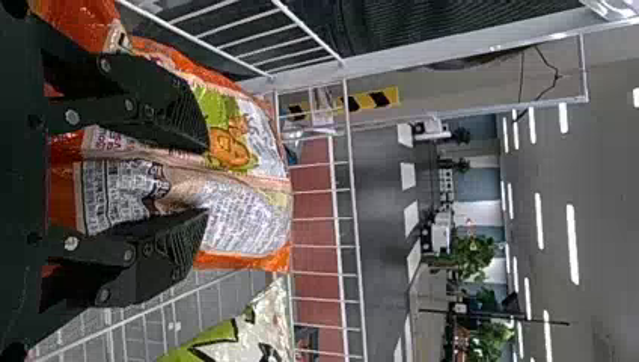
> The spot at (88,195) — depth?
Close to 137 mm.
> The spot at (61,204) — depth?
Close to 135 mm.
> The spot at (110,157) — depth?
Close to 144 mm.
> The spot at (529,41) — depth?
Close to 255 mm.
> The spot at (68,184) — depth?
Close to 136 mm.
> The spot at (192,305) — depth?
Close to 244 mm.
